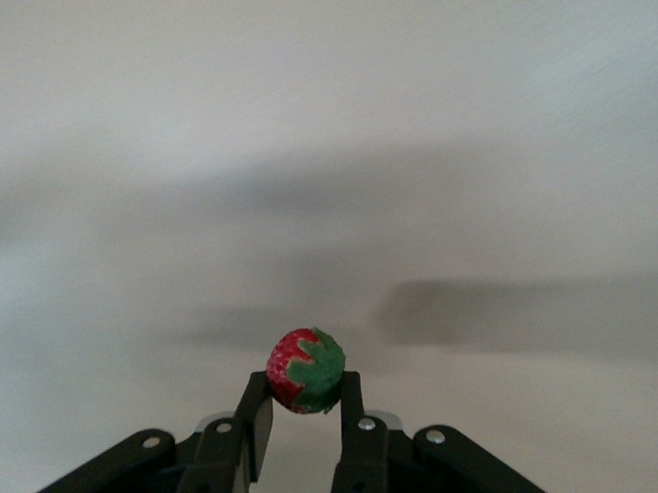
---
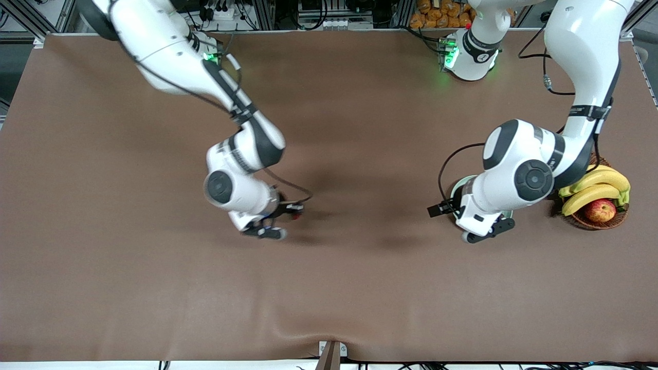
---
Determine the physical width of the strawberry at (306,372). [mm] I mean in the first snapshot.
27 millimetres
